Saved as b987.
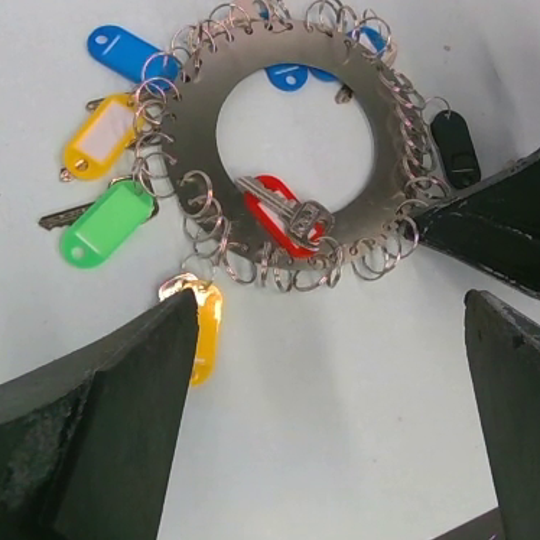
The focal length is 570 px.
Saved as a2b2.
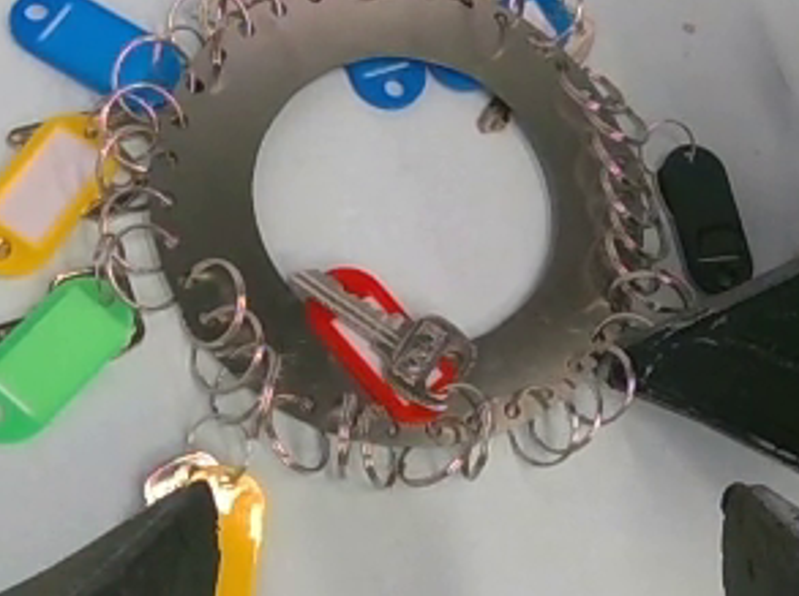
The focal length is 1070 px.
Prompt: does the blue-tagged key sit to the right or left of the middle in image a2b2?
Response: left

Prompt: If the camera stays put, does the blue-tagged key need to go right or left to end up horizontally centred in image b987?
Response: right

